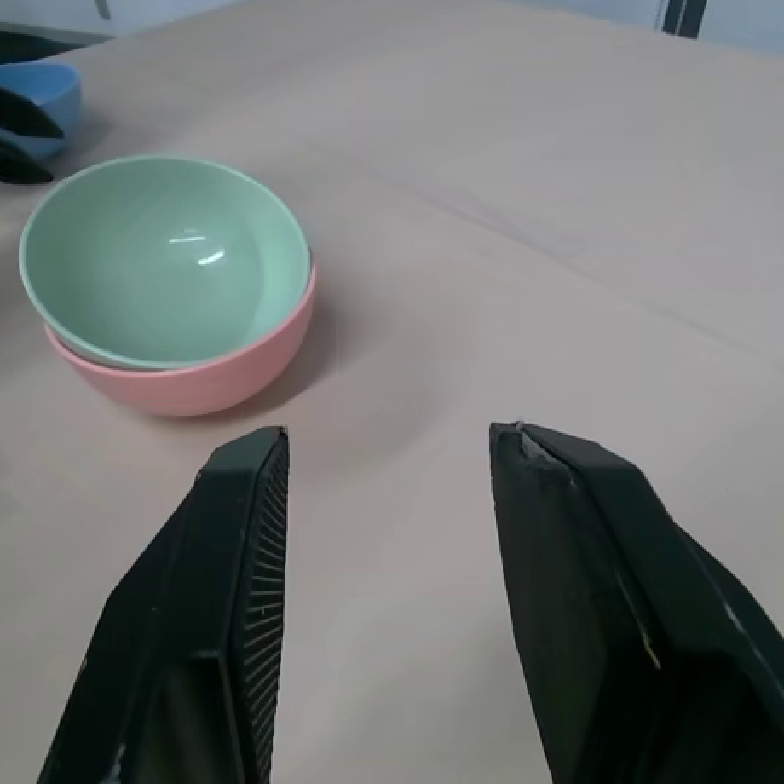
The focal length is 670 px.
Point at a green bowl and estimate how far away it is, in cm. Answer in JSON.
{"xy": [162, 263], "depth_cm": 35.0}
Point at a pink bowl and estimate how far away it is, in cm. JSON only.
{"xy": [220, 384], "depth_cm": 28.8}
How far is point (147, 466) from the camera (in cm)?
31.4
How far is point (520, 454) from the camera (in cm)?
8.5
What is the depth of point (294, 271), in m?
0.32
